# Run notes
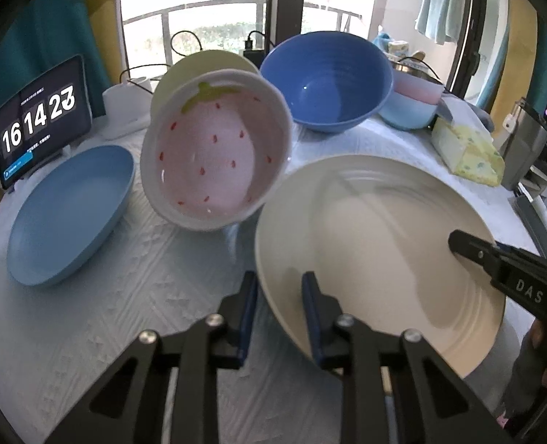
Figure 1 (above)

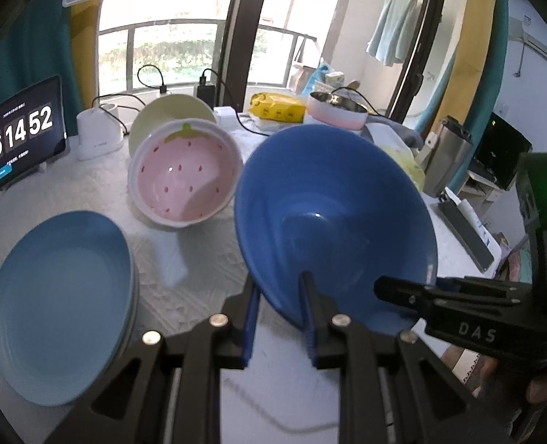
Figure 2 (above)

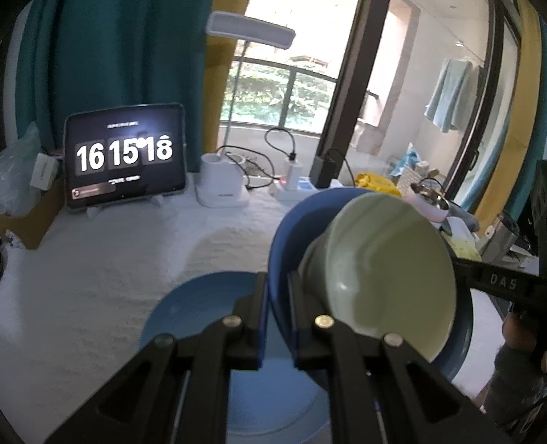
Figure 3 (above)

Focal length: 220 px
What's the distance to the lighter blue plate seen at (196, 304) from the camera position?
22.2 cm
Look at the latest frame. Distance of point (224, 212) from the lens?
39.7 cm
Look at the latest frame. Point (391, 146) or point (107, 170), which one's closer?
point (107, 170)
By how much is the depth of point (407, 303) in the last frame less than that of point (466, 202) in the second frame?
19.8 cm
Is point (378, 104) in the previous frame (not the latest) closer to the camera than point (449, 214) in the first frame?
nope
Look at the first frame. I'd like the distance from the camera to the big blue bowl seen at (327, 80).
28.2 cm
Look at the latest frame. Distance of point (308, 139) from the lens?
207.5 cm
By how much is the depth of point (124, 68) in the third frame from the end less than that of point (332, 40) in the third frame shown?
123.8 cm
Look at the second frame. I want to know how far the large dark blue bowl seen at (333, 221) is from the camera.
21.2 cm
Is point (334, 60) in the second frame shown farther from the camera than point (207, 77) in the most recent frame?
yep
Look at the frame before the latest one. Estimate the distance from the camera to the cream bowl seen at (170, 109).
25.2 cm
